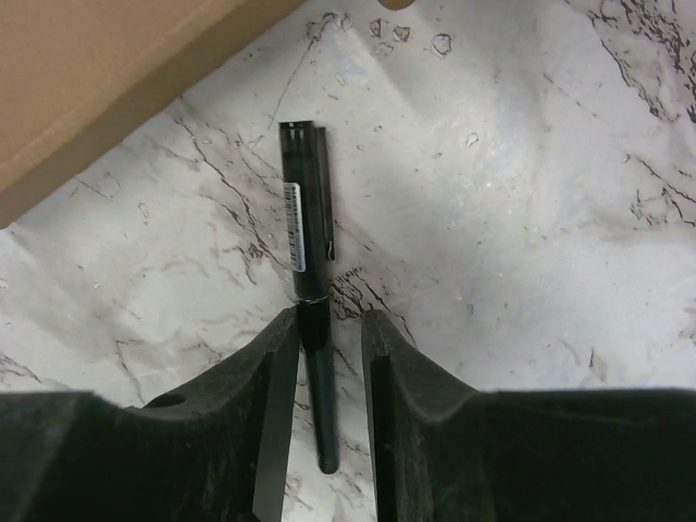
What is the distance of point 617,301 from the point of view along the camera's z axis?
14.6cm

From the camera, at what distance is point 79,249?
14.8 cm

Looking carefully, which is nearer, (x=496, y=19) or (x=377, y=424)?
(x=377, y=424)

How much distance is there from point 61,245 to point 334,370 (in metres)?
0.106

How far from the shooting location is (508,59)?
0.123m

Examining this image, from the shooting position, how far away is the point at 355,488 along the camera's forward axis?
0.179 metres

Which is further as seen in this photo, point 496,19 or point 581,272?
point 581,272

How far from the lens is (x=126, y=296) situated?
153mm

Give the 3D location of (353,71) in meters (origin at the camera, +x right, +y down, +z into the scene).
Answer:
(0.001, -0.056, 0.125)

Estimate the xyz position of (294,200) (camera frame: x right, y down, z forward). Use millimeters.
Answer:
(-17, -19, 131)

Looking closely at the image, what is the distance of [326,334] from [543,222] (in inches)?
3.20

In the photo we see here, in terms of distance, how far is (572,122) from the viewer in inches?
5.02

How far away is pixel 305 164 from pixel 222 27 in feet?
0.138

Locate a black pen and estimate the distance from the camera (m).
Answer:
[305,218], 0.133 m

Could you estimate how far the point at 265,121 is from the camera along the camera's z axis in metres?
0.131

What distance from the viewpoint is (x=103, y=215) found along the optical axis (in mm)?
144

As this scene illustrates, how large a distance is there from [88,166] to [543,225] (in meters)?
0.149

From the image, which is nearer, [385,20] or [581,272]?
[385,20]
